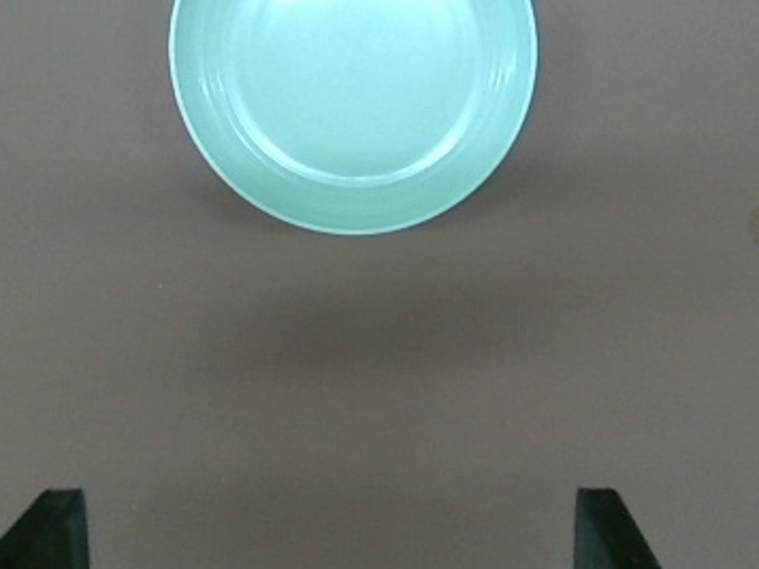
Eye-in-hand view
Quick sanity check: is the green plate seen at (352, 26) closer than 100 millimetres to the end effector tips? No
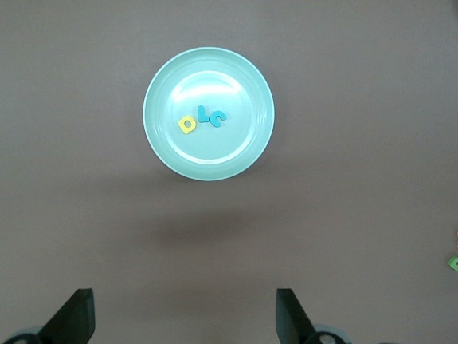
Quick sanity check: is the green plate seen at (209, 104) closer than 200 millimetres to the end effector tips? No
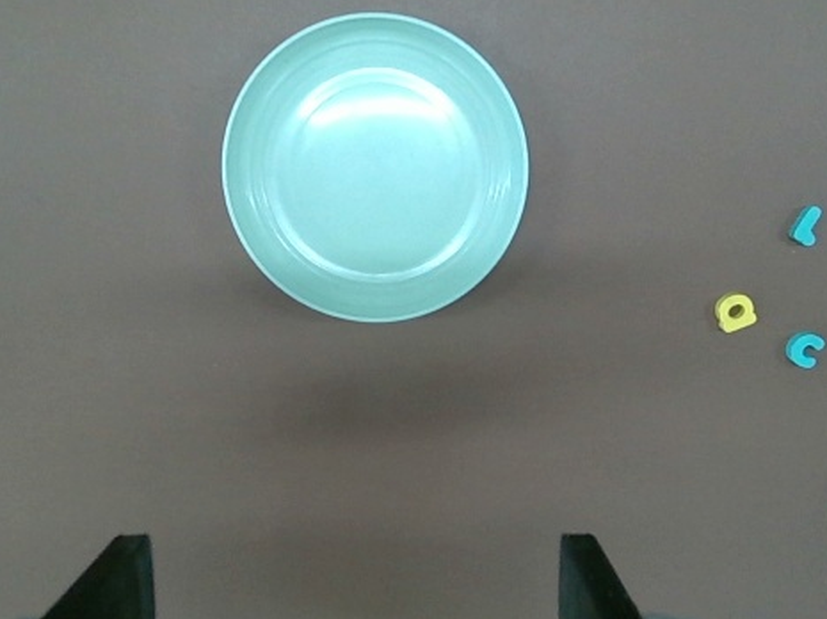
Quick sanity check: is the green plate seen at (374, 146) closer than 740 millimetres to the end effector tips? Yes
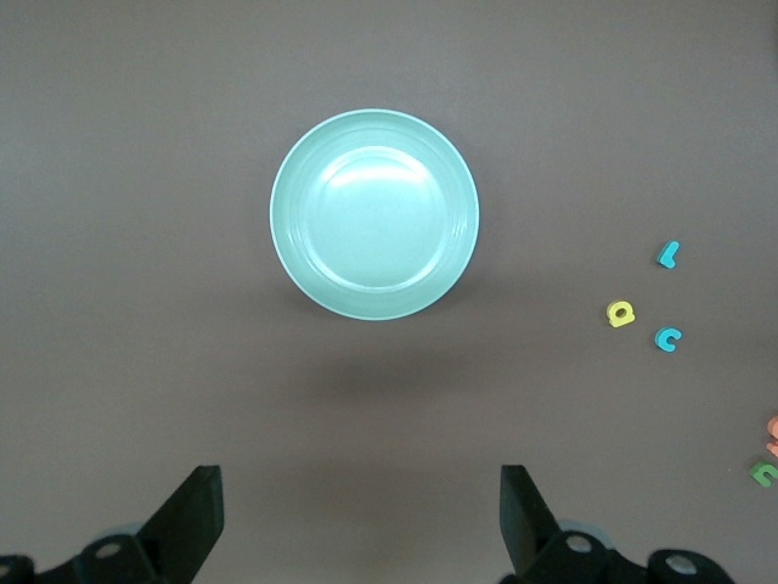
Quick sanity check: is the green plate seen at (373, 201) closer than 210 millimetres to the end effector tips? No
